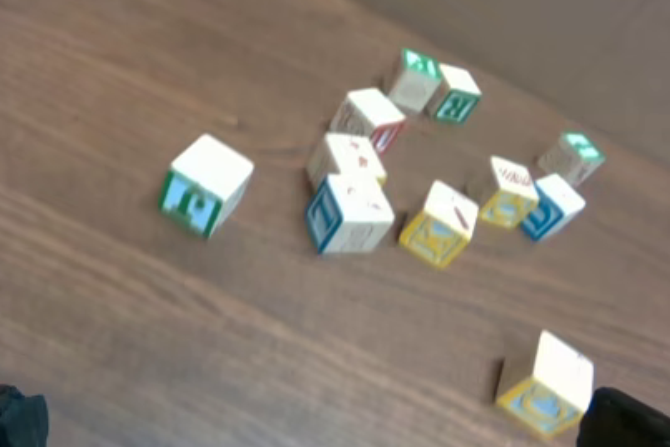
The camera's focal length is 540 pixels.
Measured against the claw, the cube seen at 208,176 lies left.
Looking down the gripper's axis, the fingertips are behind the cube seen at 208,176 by 156 millimetres.
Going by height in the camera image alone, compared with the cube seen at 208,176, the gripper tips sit lower.
